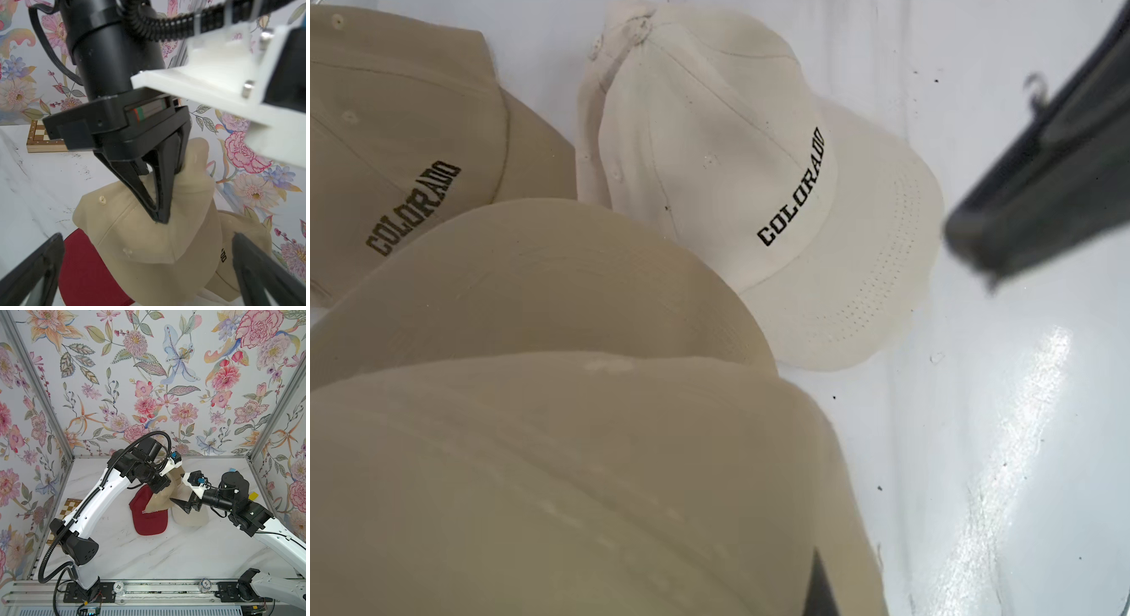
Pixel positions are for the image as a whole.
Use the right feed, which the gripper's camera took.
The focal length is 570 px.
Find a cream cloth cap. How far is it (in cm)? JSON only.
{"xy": [727, 171], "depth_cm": 32.0}
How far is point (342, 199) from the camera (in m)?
0.328
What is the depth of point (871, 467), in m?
0.385
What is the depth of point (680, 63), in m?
0.308
